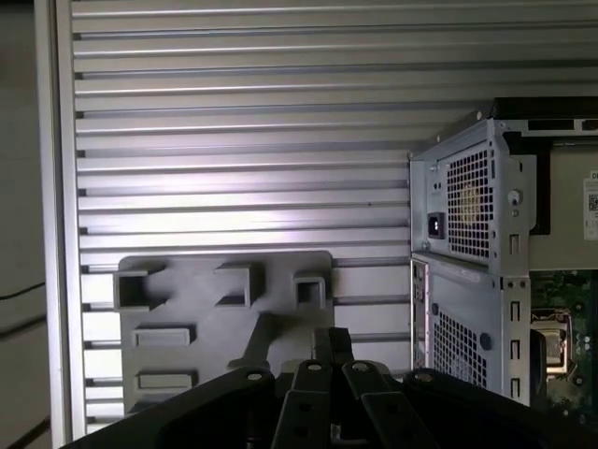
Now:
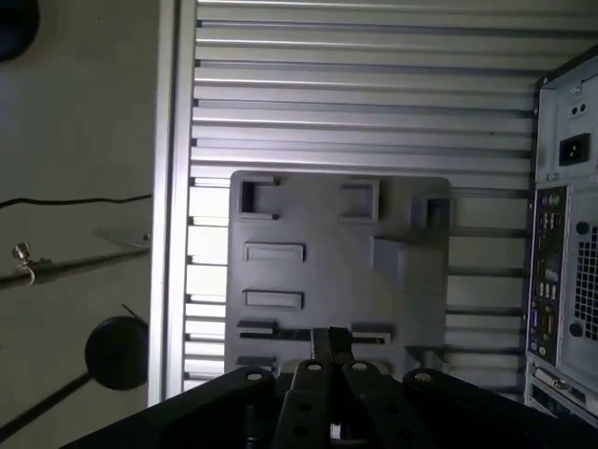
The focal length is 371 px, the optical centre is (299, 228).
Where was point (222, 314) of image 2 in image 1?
[121, 396]
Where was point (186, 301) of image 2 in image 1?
[85, 385]
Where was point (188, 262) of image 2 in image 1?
[85, 347]
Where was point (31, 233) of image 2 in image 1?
out of view
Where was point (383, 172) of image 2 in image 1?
[266, 249]
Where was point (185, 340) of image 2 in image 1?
[87, 423]
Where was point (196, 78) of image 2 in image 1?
[79, 168]
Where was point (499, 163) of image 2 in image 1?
[378, 232]
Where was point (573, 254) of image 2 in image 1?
[431, 332]
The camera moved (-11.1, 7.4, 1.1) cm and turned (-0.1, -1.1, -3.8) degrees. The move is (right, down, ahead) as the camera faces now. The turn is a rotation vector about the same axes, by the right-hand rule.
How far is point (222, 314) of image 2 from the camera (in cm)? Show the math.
Match in image 1: (121, 396)
Lens distortion: small
Without the rotation = (121, 396) rotated by (0.1, 1.1, 3.8) degrees = (119, 382)
Shift in x = 119 - 222 = -103 px
Pixels from centre = 119 - 299 = -180 px
Depth = (focal length * move right - pixels from centre * move ahead) / shift = (371 * (-11.1) - (-180) * 1.1) / (-103) = (-4118.1 - (-198)) / (-103) = -3920.1 / (-103) = 38.1 cm
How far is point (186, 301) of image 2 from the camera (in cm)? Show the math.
Match in image 1: (85, 385)
Lens distortion: small
Without the rotation = (85, 385) rotated by (0.1, 1.1, 3.8) degrees = (85, 368)
Shift in x = 85 - 186 = -101 px
Pixels from centre = 85 - 299 = -214 px
Depth = (focal length * move right - pixels from centre * move ahead) / shift = (371 * (-11.1) - (-214) * 1.1) / (-101) = (-4118.1 - (-235.4)) / (-101) = -3882.7 / (-101) = 38.4 cm
